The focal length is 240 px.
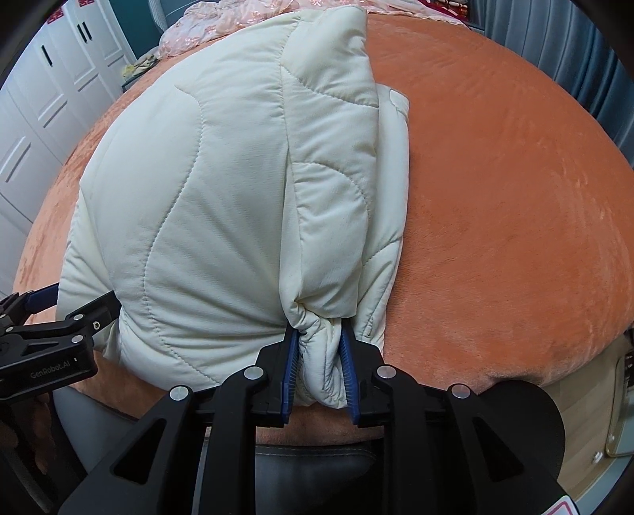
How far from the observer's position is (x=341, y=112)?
94mm

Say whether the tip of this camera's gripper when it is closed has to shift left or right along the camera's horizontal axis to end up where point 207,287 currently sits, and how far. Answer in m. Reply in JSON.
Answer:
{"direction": "left", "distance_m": 0.048}

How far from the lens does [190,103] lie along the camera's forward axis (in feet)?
0.29

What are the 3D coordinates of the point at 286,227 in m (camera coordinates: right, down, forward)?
(-0.013, -0.016, 0.098)

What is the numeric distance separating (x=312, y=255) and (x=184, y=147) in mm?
74

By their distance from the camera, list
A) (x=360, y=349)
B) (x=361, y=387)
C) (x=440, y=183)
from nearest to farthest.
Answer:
1. (x=361, y=387)
2. (x=360, y=349)
3. (x=440, y=183)

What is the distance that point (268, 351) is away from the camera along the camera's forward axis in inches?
3.67

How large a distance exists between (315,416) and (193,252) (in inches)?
4.60

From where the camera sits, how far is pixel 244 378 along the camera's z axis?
0.07 meters

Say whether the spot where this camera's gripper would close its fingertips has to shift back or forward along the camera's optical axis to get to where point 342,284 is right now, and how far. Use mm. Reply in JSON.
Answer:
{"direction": "back", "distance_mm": 28}

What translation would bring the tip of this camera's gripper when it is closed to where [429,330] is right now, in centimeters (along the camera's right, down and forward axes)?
(6.7, 0.3, 0.7)

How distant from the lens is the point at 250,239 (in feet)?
0.32

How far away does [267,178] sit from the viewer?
93mm

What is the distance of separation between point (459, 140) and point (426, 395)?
239 millimetres

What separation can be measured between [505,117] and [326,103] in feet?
1.02

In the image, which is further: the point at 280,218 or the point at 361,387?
the point at 280,218

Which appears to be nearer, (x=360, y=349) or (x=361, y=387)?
(x=361, y=387)

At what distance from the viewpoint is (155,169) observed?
88 mm

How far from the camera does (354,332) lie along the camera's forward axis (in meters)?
0.12

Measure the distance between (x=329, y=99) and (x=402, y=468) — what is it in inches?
5.27

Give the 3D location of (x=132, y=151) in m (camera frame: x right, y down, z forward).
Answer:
(-0.099, -0.061, 0.092)

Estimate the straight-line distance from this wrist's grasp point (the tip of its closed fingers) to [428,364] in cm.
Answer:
6.9

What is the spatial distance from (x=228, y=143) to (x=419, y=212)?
13.6cm

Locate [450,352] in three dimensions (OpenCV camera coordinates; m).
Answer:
(0.082, 0.053, 0.129)

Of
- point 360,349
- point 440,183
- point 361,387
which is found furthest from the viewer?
point 440,183

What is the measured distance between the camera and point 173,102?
3.58 inches

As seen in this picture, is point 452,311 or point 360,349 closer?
point 360,349
